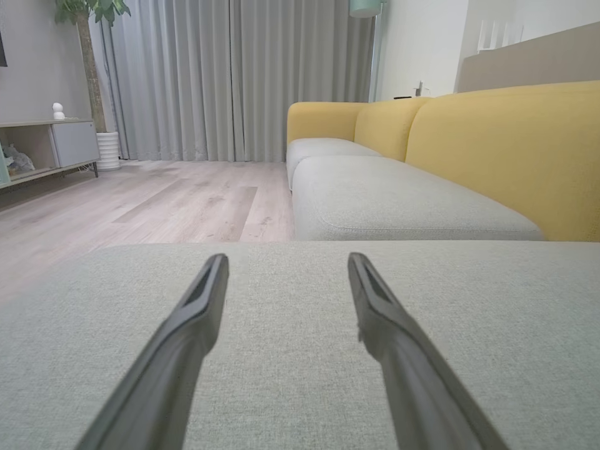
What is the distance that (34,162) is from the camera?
6.688 feet

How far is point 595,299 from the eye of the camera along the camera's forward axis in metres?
0.334

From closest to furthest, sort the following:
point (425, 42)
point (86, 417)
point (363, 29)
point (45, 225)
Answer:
point (86, 417)
point (45, 225)
point (425, 42)
point (363, 29)

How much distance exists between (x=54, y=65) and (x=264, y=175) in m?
1.929

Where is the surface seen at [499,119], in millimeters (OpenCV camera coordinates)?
(609, -321, 954)

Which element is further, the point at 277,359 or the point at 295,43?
the point at 295,43

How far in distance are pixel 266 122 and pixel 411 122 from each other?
2.121 metres

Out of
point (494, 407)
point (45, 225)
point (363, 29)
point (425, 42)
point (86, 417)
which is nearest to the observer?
point (86, 417)

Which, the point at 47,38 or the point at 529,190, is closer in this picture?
the point at 529,190

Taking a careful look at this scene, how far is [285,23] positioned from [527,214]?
3.159 meters

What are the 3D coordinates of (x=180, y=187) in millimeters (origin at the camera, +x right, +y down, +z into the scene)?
(-896, -280, 2271)

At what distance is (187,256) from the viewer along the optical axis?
41.5 cm

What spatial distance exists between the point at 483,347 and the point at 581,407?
7.1 cm

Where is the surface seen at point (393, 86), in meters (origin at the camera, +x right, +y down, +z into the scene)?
(0.788, -1.171, 2.651)

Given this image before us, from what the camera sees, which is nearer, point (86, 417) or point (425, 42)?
point (86, 417)

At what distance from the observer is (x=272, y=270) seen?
0.372 meters

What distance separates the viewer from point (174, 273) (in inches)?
14.31

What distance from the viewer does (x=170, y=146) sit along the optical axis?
3440 millimetres

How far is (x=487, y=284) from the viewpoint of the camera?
353mm

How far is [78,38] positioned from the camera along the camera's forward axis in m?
2.666

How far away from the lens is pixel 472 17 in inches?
63.71

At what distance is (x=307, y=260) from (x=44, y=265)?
1183 mm

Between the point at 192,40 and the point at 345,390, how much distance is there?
12.207 feet
